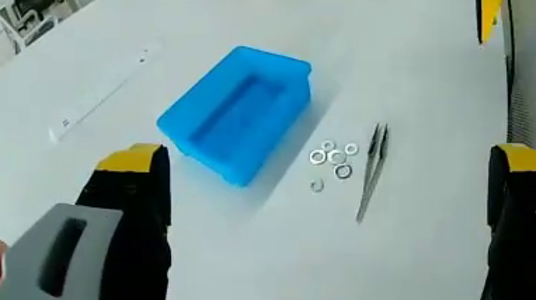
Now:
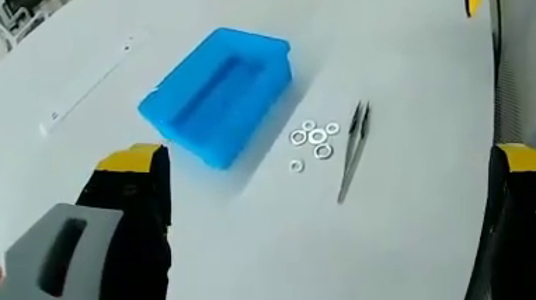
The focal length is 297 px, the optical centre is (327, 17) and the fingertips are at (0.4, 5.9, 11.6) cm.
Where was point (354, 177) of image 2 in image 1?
[372, 197]
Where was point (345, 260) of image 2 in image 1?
[362, 276]
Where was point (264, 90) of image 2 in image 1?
[284, 110]
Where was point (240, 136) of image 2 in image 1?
[260, 155]
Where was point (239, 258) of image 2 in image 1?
[257, 273]
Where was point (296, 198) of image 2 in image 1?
[314, 216]
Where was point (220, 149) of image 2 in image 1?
[240, 166]
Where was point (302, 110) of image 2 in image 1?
[321, 130]
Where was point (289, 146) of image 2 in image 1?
[308, 165]
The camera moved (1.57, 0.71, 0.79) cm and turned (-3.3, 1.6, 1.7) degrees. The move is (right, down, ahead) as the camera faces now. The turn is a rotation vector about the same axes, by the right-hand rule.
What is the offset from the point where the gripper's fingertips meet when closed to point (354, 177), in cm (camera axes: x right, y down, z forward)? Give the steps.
Same point in image 1: (372, 197)
Lens distortion: too large to triangulate
Depth by eye ≈ 24.9 cm
Right of the camera ≈ 2.6 cm
Down from the camera ≈ 15.0 cm
From the fingertips = (right, down, depth) − fingertips = (2.6, 15.0, 24.9) − (0.4, 5.9, 11.6) = (2.2, 9.1, 13.3) cm
Between the fingers? no
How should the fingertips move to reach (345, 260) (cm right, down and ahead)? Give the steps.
Same point in image 1: (362, 276)
Lens distortion: too large to triangulate
Depth by eye ≈ 18.1 cm
Right of the camera ≈ 1.5 cm
Down from the camera ≈ 19.7 cm
From the fingertips = (right, down, depth) − fingertips = (1.5, 19.7, 18.1) − (0.4, 5.9, 11.6) = (1.1, 13.8, 6.5) cm
Between the fingers? no
